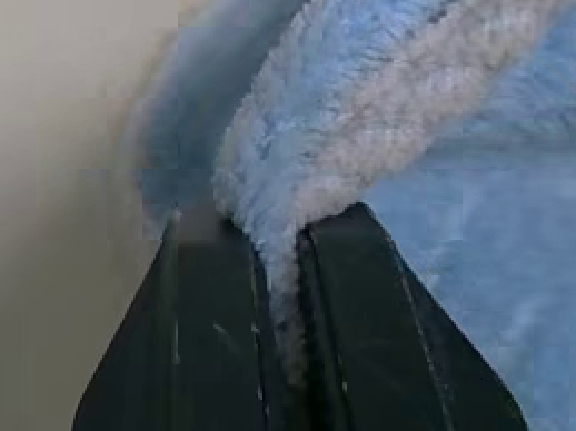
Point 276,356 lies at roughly 7.0 centimeters from the camera.
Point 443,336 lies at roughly 7.3 centimeters from the camera.
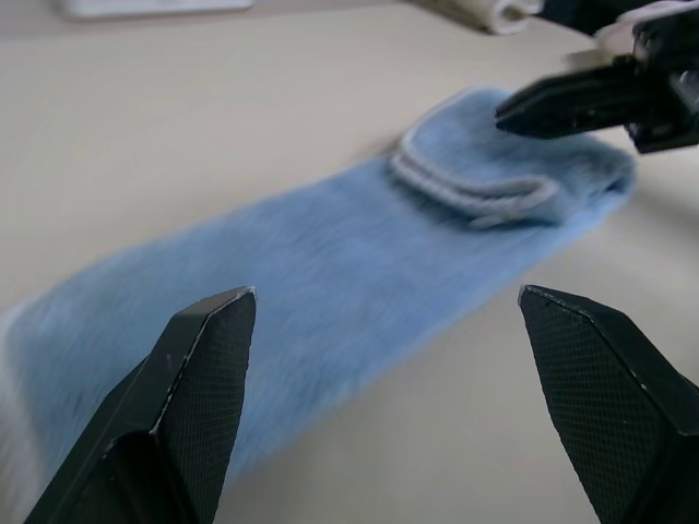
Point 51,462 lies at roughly 12.2 centimeters from the camera.
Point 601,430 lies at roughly 7.2 centimeters from the camera.
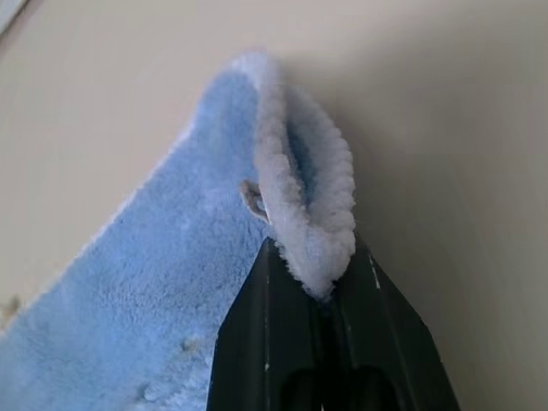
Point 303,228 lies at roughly 7.0 centimeters from the camera.
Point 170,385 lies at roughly 10.9 centimeters from the camera.
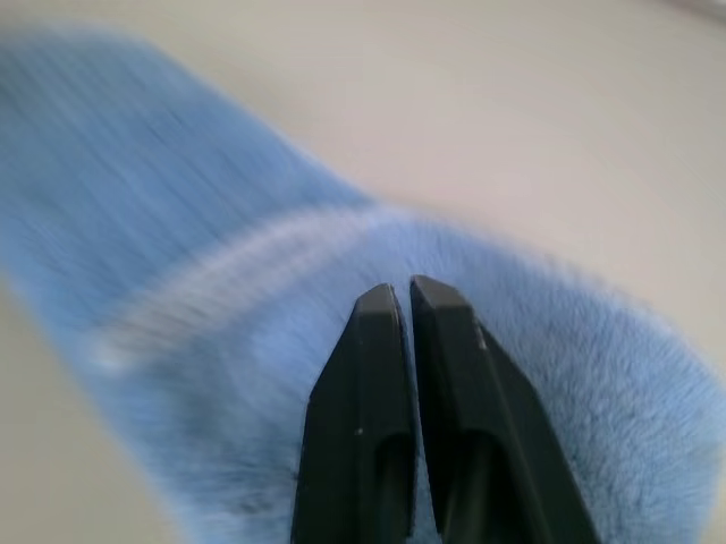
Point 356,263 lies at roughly 11.7 centimeters from the camera.
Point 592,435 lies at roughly 8.8 centimeters from the camera.
